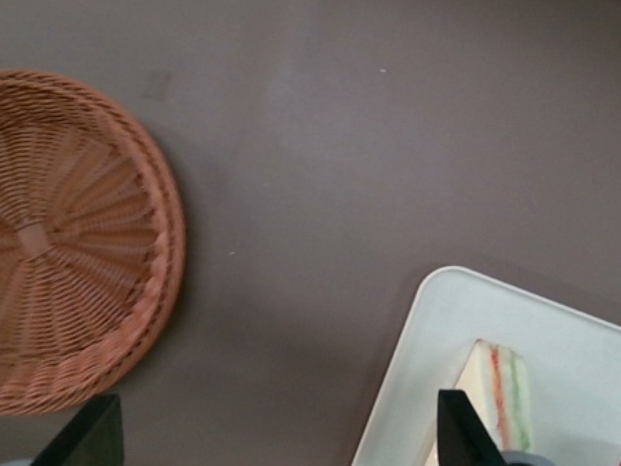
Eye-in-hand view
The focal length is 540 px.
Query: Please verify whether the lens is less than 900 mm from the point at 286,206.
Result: yes
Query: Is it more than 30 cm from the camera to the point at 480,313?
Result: yes
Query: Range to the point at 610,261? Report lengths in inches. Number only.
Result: 19.4
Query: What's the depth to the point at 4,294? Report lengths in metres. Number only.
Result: 0.501
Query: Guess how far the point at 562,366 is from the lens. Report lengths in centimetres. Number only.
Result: 49.4
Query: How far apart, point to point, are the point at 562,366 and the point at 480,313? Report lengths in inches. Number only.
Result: 3.5
